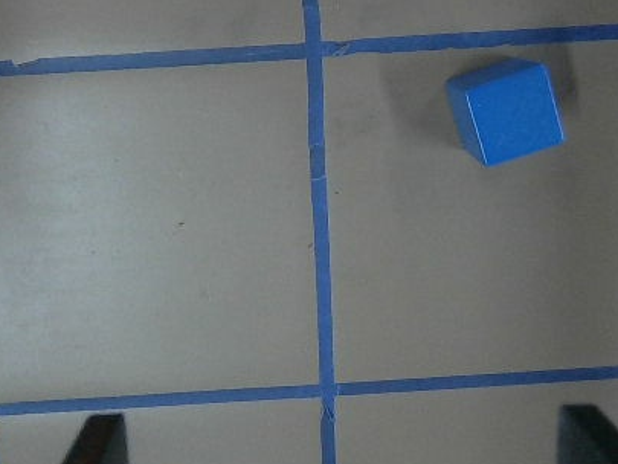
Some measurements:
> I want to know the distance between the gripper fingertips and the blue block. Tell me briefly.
About 29.1cm.
